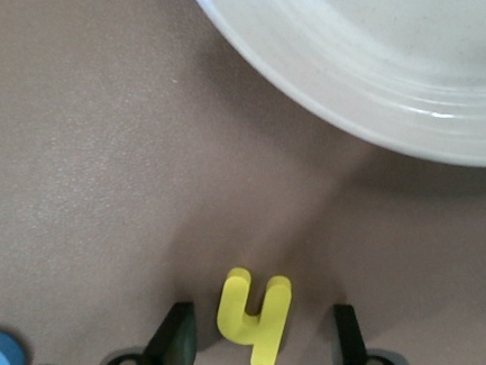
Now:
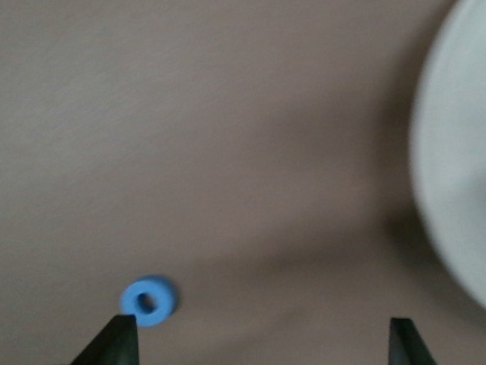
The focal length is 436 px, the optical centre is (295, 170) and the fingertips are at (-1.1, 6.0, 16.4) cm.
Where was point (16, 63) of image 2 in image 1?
out of view
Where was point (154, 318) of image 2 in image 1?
out of view
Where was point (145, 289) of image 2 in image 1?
out of view
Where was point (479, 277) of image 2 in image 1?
[423, 132]
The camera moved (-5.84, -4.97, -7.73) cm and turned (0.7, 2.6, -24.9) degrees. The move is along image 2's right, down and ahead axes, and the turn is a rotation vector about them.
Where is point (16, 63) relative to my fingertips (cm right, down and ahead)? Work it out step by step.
Match in image 1: out of view, so can't triangulate
Depth ≈ 20.6 cm
Right of the camera ≈ -13.4 cm
Down from the camera ≈ -5.1 cm
Offset = (right, down, depth) − fingertips = (-13.4, -5.1, 20.6) − (-1.1, 6.0, 16.4) = (-12.3, -11.1, 4.2) cm
Would the fingertips close on that exact spot? no
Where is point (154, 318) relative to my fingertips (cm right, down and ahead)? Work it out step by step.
Match in image 1: out of view, so can't triangulate
Depth ≈ 22.1 cm
Right of the camera = (x − centre x) × depth / focal length = (154 − 295) × 22.1 / 436 = -7.1 cm
Down from the camera = (y − centre y) × depth / focal length = (318 − 170) × 22.1 / 436 = 7.5 cm
Offset = (right, down, depth) − fingertips = (-7.1, 7.5, 22.1) − (-1.1, 6.0, 16.4) = (-6.0, 1.5, 5.7) cm
Would the fingertips close on that exact spot? no
